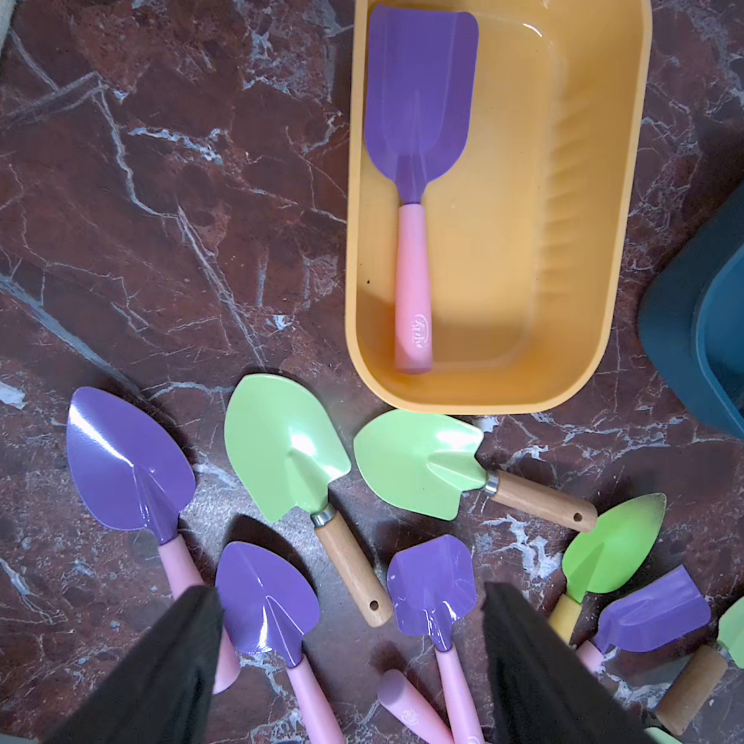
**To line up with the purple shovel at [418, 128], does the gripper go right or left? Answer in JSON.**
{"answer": "right"}

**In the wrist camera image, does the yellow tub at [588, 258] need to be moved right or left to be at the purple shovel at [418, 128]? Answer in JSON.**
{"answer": "left"}

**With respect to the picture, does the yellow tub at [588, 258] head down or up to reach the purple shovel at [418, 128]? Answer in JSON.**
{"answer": "up"}

